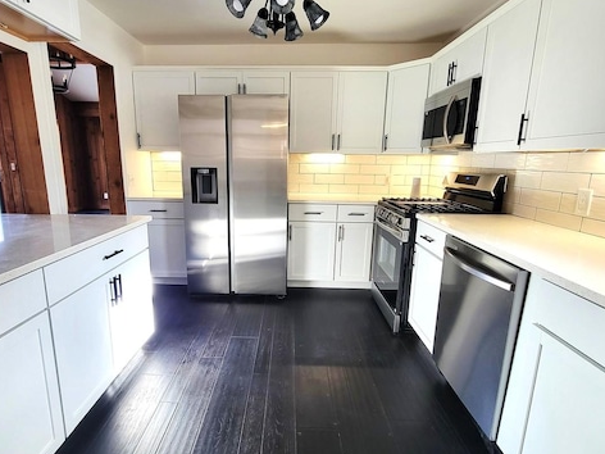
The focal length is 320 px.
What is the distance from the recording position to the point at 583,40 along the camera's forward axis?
4.95 feet

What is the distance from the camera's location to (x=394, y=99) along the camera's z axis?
128 inches

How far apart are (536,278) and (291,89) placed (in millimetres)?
2670

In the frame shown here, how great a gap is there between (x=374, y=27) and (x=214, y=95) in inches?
64.5

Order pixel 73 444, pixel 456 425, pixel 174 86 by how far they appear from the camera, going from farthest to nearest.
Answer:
pixel 174 86 > pixel 456 425 > pixel 73 444

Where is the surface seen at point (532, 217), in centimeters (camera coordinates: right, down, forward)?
(144, -6, 221)

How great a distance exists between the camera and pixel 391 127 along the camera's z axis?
10.9 ft

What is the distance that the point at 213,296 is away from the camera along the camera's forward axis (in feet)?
10.3

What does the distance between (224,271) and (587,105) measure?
106 inches

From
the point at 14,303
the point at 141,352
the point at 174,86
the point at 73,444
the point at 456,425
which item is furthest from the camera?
the point at 174,86

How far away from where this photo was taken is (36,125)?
1.93 metres

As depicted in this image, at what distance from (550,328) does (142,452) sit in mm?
1761

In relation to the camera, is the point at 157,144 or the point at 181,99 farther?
the point at 157,144

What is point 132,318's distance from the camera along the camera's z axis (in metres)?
1.93

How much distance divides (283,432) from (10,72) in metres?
2.68

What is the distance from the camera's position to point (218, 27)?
2943 mm

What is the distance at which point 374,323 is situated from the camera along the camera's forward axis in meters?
2.75

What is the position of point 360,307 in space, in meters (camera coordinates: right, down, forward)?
(0.51, 0.74, 3.05)

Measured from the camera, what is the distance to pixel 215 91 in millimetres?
3171

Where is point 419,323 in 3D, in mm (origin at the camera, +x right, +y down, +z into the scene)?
(802, 680, 2371)

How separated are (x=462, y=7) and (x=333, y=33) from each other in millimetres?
1096

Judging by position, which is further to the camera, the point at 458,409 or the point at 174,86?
the point at 174,86

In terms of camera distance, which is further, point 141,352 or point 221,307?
point 221,307
